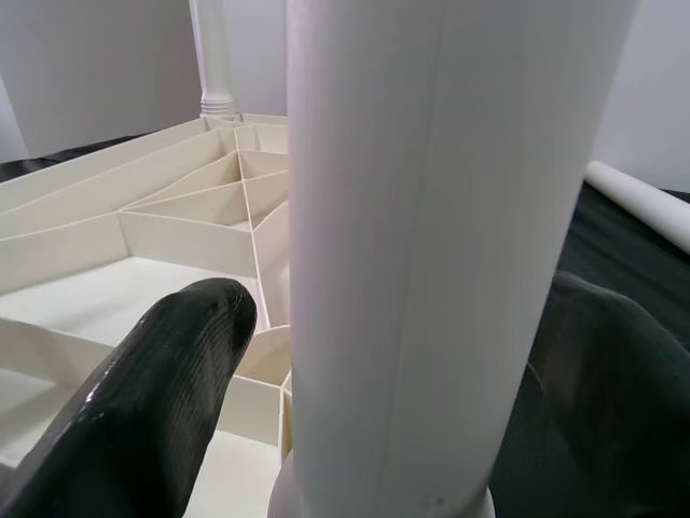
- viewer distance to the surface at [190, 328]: 3in
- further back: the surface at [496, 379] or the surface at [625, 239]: the surface at [625, 239]
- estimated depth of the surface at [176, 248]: 12in
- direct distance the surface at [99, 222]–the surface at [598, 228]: 15in
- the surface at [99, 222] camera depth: 12in
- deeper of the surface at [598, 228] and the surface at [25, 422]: the surface at [598, 228]
